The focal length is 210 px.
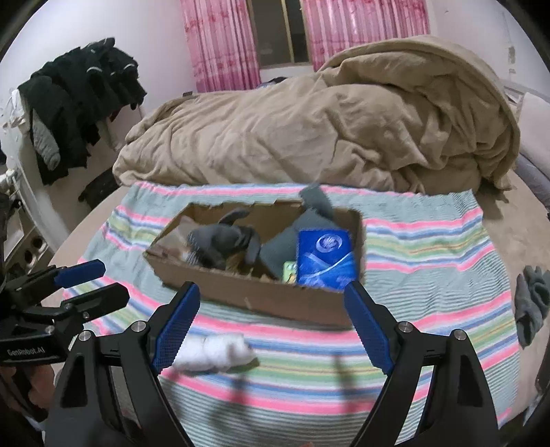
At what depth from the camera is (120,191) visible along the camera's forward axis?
0.63 meters

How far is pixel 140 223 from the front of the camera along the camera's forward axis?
1.344 feet

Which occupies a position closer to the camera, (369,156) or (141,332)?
(141,332)

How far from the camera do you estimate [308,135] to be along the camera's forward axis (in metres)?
0.37

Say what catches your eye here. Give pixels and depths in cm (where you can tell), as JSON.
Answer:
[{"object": "tan duvet", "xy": [326, 131], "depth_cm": 35.6}, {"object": "cardboard box", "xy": [275, 302], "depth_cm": 19.7}, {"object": "white sock", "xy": [214, 350], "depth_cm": 16.0}, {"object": "striped towel", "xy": [429, 247], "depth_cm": 27.0}, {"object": "blue packet", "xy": [325, 256], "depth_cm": 20.1}, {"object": "grey glove", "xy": [531, 305]}]

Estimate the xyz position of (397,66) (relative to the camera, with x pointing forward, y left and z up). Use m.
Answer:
(0.256, -0.235, 0.298)

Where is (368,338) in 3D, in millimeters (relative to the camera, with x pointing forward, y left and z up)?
(77, -43, -49)

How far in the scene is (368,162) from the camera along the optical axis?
1.193 ft

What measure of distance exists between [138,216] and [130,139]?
415 millimetres

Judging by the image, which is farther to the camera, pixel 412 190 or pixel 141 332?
pixel 412 190

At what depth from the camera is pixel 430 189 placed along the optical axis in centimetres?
35.1

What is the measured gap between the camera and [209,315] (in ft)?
0.76

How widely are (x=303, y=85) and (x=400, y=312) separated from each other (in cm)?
59.6

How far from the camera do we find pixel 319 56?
1841 mm

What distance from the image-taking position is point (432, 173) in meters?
0.34

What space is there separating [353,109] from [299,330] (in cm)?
38.3

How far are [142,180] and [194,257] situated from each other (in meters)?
0.57

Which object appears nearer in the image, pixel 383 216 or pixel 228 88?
pixel 383 216
